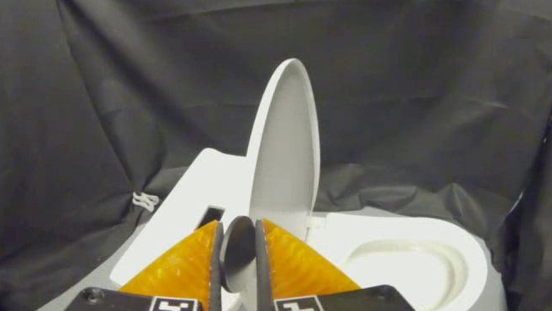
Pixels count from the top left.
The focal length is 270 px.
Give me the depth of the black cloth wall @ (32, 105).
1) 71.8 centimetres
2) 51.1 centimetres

1)

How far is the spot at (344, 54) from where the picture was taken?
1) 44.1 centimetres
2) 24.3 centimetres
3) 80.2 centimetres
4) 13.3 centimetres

3)

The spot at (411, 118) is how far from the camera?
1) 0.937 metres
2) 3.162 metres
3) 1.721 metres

1)

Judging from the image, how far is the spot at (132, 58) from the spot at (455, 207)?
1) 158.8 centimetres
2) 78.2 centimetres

1)

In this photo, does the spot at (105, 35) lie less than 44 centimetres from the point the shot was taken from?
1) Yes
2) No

2)

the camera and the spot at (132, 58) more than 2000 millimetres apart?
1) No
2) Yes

1)

